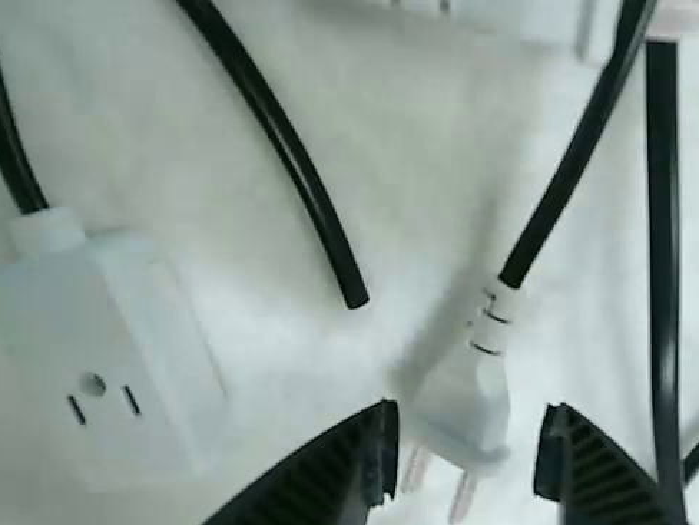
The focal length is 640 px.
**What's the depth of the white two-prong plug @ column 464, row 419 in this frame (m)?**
0.137 m.

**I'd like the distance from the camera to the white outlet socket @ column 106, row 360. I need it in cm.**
12.0 cm.

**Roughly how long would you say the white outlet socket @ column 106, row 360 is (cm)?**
5.6 cm.

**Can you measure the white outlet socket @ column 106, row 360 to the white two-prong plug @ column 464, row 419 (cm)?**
7.0 cm.

